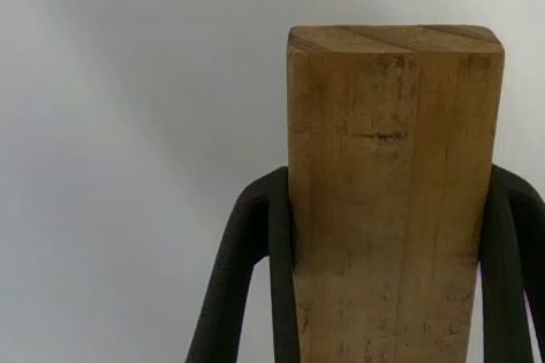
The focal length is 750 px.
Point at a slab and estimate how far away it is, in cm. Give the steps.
Position in the image: (393, 153)
Endpoints: (292, 208), (483, 208)
Size in the image = 483 - 292 = 191 px
True size: about 3.3 cm
Depth = focal length * true size / size in the image = 750 * 3.3 / 191 = 13.0 cm
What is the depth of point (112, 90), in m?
0.211
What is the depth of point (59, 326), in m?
0.237
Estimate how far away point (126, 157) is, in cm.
21.8
